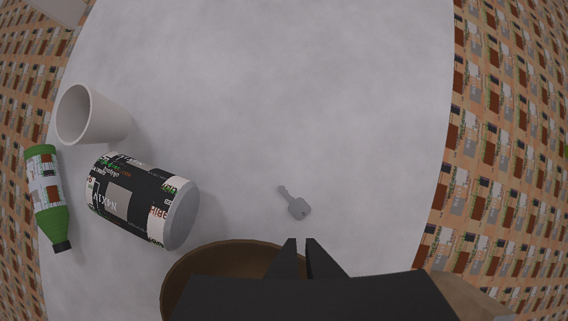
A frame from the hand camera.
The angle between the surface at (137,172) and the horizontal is 57 deg.
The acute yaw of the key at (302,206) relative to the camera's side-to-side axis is 48 deg.
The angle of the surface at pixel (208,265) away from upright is 48 deg.
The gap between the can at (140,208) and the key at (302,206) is 8 cm.
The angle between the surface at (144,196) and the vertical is 65 deg.
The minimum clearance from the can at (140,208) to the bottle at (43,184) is 10 cm.
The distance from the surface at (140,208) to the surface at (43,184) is 20 cm.
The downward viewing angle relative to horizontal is 88 deg.
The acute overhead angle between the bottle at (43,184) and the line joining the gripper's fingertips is 71 deg.
